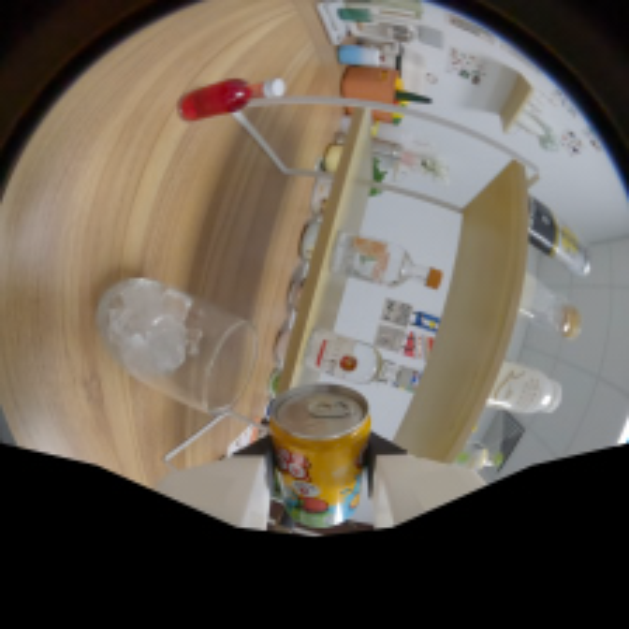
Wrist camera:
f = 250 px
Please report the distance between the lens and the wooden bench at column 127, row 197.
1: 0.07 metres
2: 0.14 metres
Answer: 2
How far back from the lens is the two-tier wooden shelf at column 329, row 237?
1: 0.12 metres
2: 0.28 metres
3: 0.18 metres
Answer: 3
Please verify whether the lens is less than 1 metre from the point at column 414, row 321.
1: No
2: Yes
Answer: 1
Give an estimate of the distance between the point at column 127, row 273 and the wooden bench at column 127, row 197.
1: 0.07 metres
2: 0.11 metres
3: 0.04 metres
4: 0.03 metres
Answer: 1
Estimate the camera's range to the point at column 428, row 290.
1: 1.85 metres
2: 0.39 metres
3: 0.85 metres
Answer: 1
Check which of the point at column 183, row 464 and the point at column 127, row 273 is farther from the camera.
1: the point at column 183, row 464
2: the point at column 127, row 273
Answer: 1
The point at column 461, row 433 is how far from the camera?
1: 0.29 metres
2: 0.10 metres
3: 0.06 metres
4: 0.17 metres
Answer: 4
